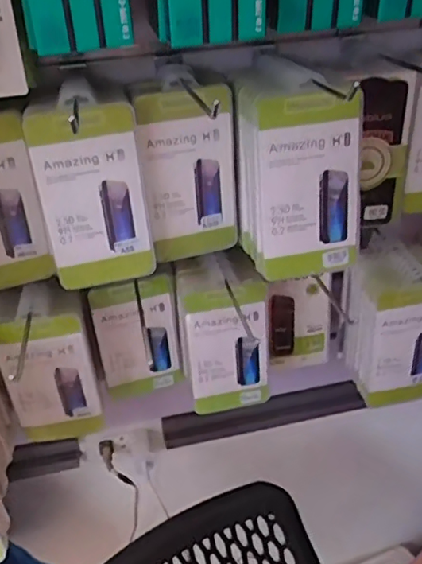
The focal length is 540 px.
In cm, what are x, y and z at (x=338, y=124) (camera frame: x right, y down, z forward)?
(10.4, -13.0, 43.5)

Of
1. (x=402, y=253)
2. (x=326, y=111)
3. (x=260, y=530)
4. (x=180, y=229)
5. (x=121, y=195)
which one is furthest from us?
(x=260, y=530)

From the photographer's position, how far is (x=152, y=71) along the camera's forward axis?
490 mm

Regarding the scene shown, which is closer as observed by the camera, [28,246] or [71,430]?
[28,246]

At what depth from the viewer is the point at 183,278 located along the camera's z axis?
0.584 m

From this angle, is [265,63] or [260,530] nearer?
[265,63]

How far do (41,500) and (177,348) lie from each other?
0.391 metres

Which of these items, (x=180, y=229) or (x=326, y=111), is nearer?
(x=326, y=111)

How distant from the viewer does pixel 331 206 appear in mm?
474

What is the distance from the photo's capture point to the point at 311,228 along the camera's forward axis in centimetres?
47.8

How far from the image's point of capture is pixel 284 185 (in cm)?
45.3

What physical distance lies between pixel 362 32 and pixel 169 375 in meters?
0.440

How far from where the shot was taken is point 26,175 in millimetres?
459

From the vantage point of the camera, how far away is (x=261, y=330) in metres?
0.601

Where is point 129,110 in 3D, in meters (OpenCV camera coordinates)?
(-0.066, -0.139, 0.424)

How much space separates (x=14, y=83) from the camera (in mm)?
393

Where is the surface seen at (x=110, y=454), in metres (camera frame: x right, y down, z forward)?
(-0.144, 0.245, 0.798)

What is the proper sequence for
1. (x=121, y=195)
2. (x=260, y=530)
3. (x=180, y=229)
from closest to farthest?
(x=121, y=195) → (x=180, y=229) → (x=260, y=530)

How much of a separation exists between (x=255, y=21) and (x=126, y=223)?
0.677 feet

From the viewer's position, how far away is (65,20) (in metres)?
0.360

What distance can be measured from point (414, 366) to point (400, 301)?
0.327ft

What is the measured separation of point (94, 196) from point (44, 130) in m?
0.071

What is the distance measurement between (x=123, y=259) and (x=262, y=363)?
221mm
